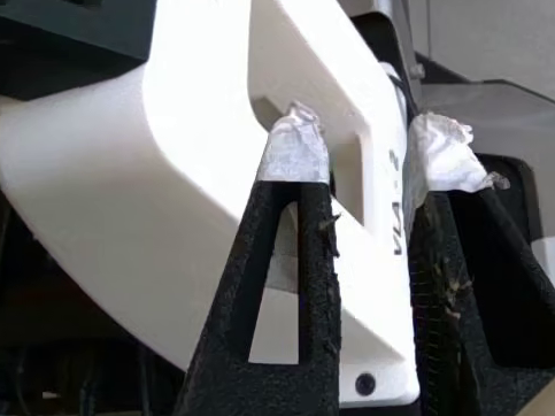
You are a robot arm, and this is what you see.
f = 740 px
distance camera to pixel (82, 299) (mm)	448
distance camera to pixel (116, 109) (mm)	205
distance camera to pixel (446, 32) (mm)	1028
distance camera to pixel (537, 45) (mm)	958
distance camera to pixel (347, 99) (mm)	367
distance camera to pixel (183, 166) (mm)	212
